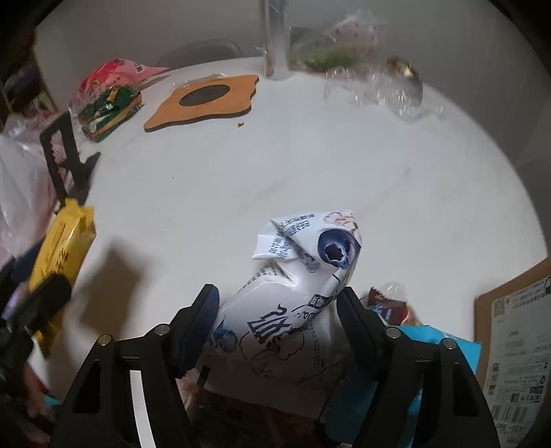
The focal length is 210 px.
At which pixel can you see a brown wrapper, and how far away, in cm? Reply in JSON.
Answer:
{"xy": [386, 303], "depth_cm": 12.9}

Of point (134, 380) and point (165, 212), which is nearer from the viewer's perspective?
point (134, 380)

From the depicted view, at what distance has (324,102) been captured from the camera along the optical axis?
0.282m

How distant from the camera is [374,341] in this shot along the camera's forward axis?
0.068m

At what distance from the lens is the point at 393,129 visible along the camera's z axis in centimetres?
24.7

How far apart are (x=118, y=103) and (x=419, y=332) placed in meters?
0.532

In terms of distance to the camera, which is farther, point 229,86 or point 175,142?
point 229,86

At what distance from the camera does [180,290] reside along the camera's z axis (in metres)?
0.150

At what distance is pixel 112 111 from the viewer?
27.2 cm

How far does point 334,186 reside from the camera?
19.4 centimetres

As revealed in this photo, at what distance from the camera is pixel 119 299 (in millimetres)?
145

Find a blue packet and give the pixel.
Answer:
(469,353)

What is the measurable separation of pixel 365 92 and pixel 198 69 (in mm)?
462

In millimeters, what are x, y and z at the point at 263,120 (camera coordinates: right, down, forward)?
(-15, -154, 256)

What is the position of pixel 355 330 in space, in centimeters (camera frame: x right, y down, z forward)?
(3.5, 4.2, 8.2)

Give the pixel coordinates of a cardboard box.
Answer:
[513,344]

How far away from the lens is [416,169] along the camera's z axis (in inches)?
8.10

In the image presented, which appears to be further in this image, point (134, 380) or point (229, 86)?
point (229, 86)

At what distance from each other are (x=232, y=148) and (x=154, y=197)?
0.104 m

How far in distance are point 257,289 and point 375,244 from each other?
4.41 inches
